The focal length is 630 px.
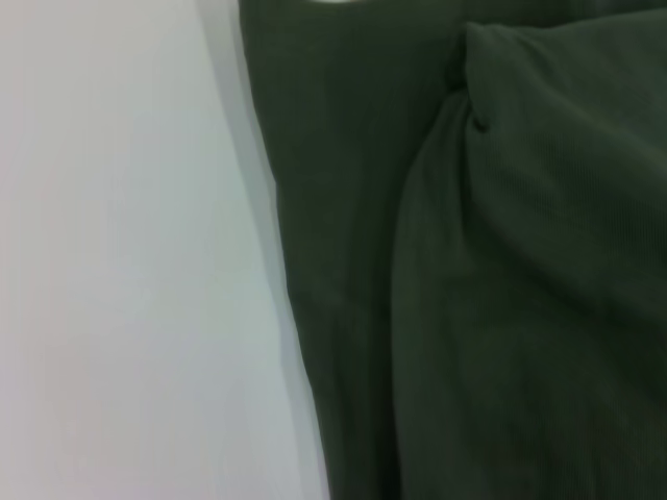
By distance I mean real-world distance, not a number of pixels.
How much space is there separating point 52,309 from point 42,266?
0.048 ft

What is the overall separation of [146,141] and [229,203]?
3.5 centimetres

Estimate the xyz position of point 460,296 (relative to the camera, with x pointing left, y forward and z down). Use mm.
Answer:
(-46, 217, 14)

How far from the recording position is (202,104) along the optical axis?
0.726 ft

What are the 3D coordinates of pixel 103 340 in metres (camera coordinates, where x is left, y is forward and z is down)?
(0.070, 0.201, 0.027)

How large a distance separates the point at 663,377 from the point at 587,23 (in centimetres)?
13.2

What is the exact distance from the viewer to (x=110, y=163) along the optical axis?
8.37 inches

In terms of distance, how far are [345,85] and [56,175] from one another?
0.339 ft

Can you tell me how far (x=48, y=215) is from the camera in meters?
0.21

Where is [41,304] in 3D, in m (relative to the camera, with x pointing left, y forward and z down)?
(0.089, 0.200, 0.016)

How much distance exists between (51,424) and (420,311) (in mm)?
121

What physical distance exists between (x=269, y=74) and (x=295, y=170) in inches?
1.42

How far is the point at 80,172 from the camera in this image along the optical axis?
211mm

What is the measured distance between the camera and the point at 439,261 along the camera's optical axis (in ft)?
0.71

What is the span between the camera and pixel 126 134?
8.47 inches

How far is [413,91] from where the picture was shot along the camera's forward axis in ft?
0.76

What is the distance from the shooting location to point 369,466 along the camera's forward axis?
8.04 inches

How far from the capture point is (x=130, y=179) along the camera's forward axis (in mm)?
213
